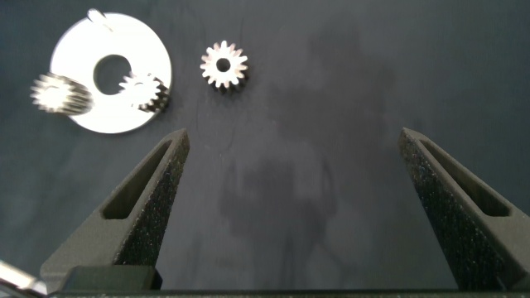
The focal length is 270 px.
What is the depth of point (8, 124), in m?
0.32
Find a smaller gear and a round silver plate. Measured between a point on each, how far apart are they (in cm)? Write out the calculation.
Smaller gear: pixel (144, 89), depth ~ 28.2 cm
Round silver plate: pixel (114, 34), depth ~ 31.1 cm
Difference across the image ~ 8.6 cm
Depth difference = 31.1 - 28.2 = 2.9 cm
Total distance = sqrt(difference across the image**2 + depth difference**2) = sqrt(8.6**2 + 2.9**2) = 9.1 cm
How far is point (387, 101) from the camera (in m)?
0.31
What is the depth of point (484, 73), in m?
0.31
